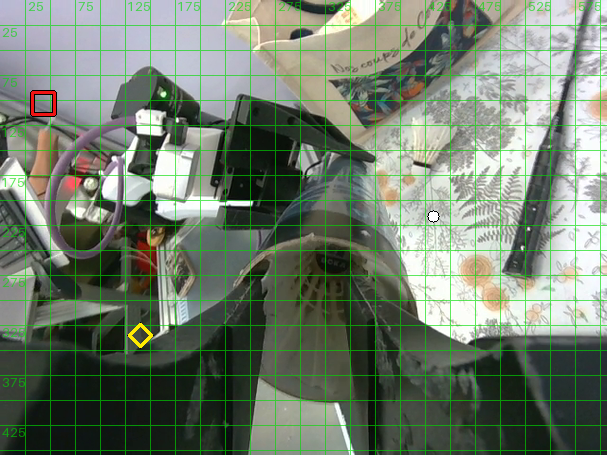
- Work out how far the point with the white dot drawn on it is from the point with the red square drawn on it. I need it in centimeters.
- I'd say 71.2 centimetres.
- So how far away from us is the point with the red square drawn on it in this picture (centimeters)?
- Around 67.3 centimetres.
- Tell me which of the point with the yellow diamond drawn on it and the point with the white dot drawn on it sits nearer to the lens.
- Should be the point with the white dot drawn on it.
